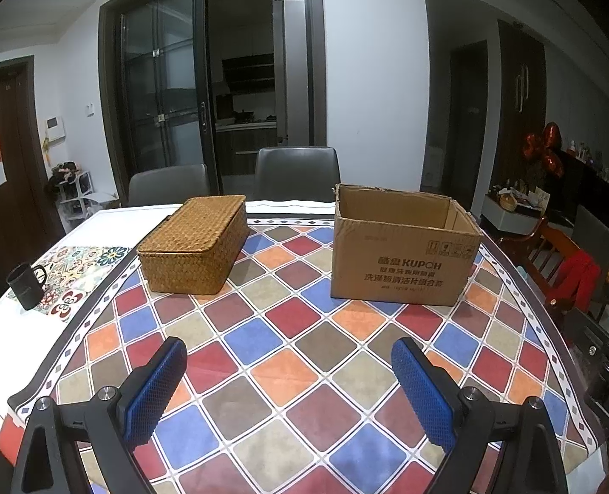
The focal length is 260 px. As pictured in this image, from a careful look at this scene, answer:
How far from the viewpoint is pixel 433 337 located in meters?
0.356

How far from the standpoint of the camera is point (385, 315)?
0.401 meters

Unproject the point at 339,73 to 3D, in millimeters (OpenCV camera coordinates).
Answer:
(206, -959, 1198)

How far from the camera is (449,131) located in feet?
9.772

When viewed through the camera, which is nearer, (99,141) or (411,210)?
(411,210)

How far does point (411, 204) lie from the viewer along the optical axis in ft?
1.541

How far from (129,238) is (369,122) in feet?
4.304

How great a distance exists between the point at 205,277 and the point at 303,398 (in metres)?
0.260

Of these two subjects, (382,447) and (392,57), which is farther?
(392,57)

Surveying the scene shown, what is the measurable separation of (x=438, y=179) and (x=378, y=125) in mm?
2533

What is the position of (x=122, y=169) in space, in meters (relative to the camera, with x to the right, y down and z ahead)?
(-1.387, -0.630, 1.601)

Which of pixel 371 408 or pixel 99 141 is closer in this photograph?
pixel 371 408

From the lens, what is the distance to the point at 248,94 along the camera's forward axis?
128.38 inches

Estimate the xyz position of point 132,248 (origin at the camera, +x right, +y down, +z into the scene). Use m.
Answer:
(-0.458, -0.003, 0.590)

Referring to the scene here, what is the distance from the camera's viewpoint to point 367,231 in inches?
14.00

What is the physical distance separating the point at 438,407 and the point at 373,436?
237 mm

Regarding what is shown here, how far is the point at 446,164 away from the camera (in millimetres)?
3152

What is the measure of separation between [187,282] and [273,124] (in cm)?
321.0

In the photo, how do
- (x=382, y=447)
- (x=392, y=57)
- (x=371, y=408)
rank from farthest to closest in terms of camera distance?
(x=392, y=57) > (x=371, y=408) > (x=382, y=447)

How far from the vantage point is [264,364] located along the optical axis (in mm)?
322

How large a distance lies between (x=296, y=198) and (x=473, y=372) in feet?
3.297

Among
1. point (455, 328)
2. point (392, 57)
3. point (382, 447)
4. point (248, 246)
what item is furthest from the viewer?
point (392, 57)

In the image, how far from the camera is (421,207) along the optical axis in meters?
0.470
